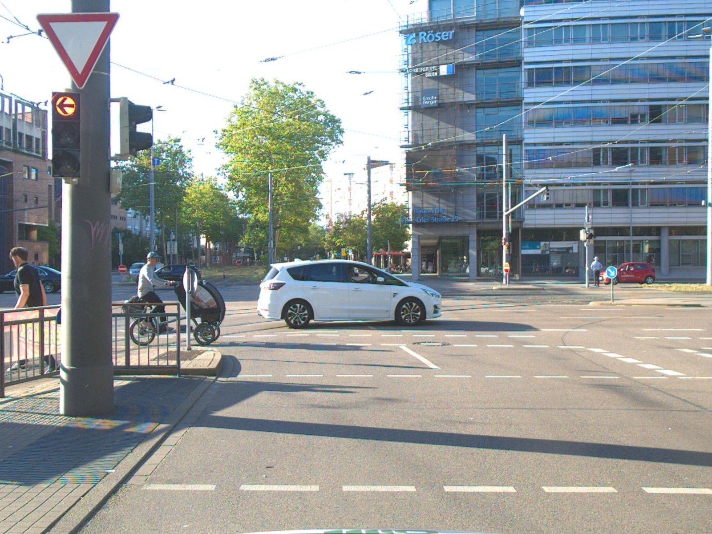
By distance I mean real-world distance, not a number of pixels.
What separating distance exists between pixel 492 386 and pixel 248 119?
59.7 metres

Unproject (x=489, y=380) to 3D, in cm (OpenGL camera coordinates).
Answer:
(182, -147, -983)

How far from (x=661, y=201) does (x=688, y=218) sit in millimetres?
2527

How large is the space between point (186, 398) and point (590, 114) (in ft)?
189

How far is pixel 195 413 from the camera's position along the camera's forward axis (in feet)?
24.9

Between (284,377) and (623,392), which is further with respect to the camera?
(284,377)

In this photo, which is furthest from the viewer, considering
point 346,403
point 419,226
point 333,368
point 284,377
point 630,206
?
point 419,226

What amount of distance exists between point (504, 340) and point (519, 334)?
1343 mm

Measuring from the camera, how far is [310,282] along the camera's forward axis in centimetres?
1794

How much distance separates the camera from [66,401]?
8044mm

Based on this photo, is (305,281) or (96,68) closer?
(96,68)

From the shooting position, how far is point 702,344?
14.5 meters

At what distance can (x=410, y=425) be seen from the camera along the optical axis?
705 cm

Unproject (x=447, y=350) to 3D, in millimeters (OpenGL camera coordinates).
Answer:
(1653, -1453, -13101)

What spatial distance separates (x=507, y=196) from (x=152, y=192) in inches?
1174

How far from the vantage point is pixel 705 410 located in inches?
315

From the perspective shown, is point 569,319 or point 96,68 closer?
point 96,68

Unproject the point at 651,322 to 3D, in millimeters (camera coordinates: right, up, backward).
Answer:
(7721, -1392, -18909)

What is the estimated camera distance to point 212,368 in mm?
10028

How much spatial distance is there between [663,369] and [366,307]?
8282mm

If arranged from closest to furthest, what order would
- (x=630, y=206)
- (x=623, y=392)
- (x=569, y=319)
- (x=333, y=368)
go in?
(x=623, y=392) → (x=333, y=368) → (x=569, y=319) → (x=630, y=206)

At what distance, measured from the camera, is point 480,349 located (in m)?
13.4

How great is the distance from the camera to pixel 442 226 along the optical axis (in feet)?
210
